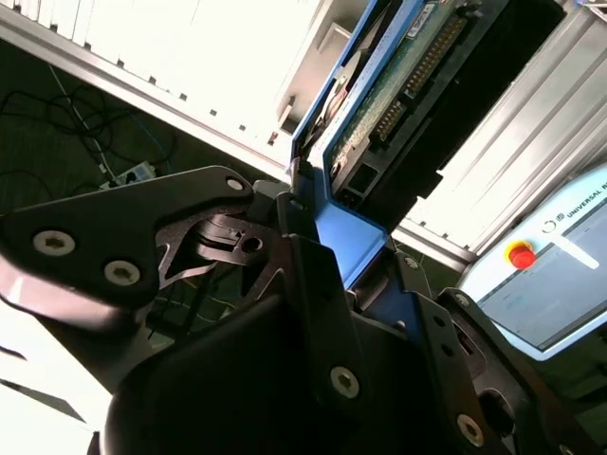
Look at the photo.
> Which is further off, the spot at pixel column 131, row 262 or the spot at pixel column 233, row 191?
the spot at pixel column 233, row 191
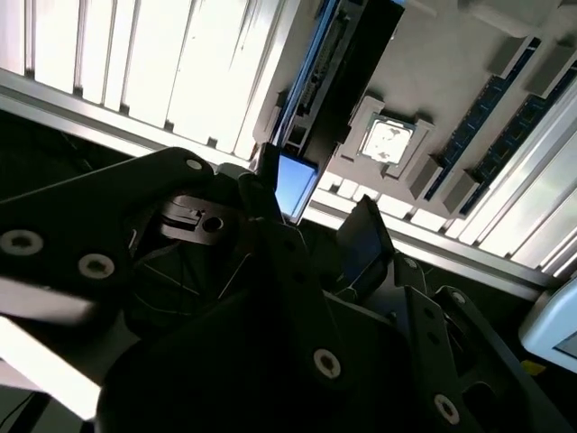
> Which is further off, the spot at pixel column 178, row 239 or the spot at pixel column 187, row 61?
the spot at pixel column 187, row 61
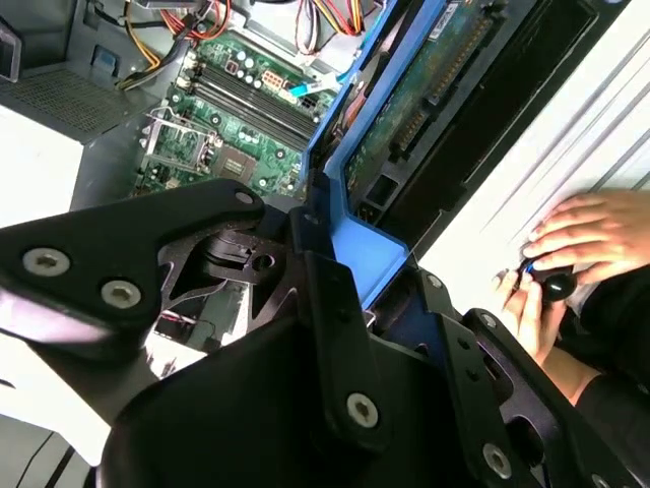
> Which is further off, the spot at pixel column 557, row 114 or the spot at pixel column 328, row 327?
the spot at pixel column 557, row 114
